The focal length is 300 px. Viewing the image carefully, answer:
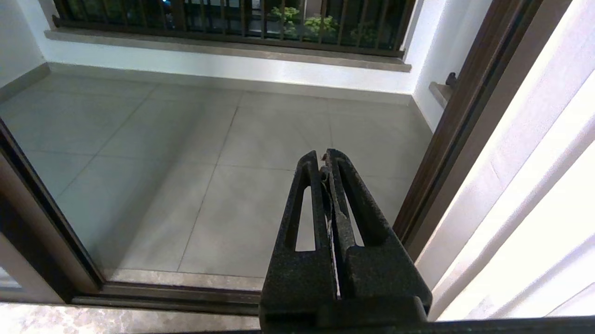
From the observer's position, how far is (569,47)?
0.374 meters

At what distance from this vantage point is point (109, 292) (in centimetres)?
101.3

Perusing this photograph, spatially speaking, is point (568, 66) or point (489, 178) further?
point (489, 178)

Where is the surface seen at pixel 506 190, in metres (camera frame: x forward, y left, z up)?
(0.501, -0.349, -0.035)

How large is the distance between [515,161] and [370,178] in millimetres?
912

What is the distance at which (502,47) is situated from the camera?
0.455 m

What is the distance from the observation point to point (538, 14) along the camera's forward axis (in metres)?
0.392

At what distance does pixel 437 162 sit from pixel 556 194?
239 mm

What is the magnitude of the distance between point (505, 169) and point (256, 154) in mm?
1090

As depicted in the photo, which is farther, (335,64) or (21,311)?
(335,64)

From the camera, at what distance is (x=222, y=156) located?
1.413 metres

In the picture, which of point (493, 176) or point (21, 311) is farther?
point (21, 311)

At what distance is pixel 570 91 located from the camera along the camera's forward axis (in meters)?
0.380

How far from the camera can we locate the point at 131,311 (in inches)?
38.94

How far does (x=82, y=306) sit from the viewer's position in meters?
0.993

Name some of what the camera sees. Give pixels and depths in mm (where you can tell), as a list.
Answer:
- pale curtain (534, 185): 452 mm
- floor track (162, 296)

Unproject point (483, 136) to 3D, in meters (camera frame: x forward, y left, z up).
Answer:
(0.515, -0.318, 0.059)

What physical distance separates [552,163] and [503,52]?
0.180 m
